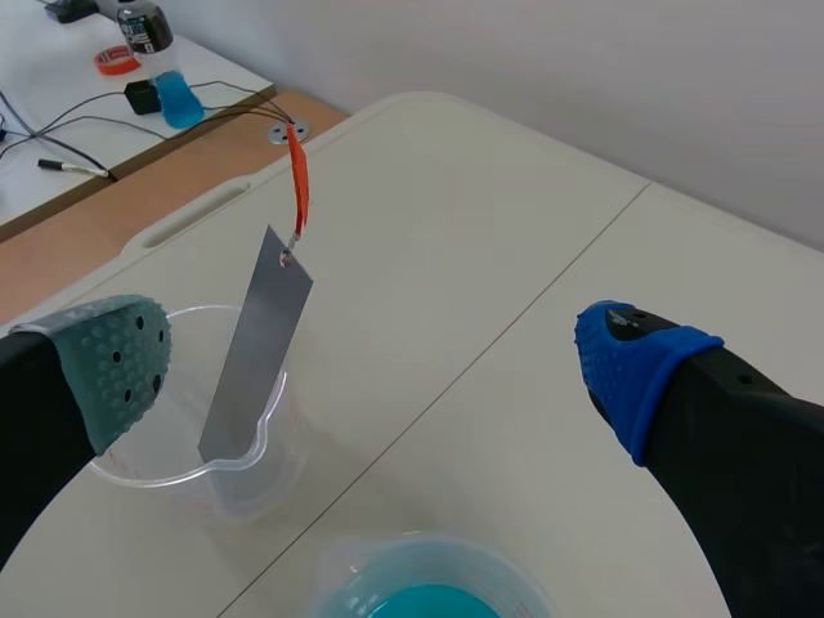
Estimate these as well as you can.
the blue solution at <182, 108> est. width: 58 mm.
